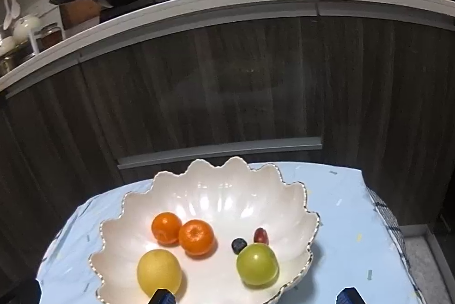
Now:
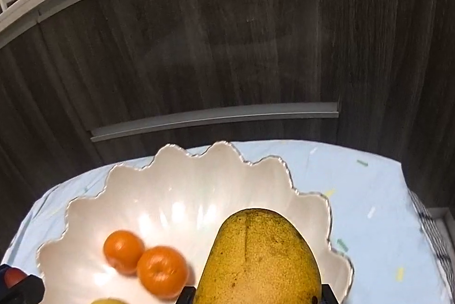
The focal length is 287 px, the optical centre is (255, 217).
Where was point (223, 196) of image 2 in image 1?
[236, 191]
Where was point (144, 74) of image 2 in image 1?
[168, 114]
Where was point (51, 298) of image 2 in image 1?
[110, 258]
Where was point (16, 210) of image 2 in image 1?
[39, 229]
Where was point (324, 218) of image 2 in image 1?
[302, 195]
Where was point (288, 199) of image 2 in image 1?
[280, 189]
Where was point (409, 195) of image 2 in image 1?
[366, 190]
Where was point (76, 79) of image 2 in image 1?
[110, 114]
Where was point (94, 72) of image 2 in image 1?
[125, 110]
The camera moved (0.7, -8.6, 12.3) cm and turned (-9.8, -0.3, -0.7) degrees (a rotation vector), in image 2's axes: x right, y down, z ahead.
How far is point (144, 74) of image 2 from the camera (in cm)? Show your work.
In image 1: (168, 114)
Lens distortion: too large to triangulate
Depth ≈ 47.8 cm
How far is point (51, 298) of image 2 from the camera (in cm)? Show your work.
In image 1: (110, 258)
Lens distortion: too large to triangulate
Depth ≈ 21.2 cm
